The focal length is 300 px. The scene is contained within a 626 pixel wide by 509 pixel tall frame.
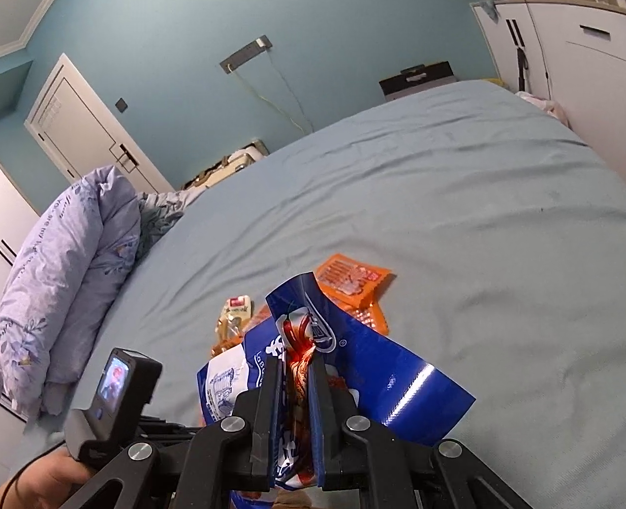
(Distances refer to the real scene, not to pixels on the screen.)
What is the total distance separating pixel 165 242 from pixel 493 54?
2.02 m

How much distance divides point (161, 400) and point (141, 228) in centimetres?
79.8

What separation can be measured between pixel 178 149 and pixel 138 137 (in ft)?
1.29

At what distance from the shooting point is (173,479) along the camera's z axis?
2.09 inches

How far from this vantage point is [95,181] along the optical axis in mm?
784

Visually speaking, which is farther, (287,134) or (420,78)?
(287,134)

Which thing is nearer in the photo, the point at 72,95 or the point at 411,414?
the point at 411,414

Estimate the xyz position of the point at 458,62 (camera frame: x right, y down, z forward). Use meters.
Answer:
(0.893, -1.171, 1.457)

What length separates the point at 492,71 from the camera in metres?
1.43

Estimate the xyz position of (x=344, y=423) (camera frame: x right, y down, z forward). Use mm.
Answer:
(9, 46, 76)

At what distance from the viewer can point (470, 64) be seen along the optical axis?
1.44 m

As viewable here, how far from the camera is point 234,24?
1.47 meters

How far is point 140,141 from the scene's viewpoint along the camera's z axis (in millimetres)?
2079

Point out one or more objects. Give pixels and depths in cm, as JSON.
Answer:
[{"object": "folded purple duvet", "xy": [62, 289], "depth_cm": 63.6}]

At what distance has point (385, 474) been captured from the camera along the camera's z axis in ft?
0.18

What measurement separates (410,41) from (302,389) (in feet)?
6.41

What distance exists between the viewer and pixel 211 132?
1.98m

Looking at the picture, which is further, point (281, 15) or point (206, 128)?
point (206, 128)
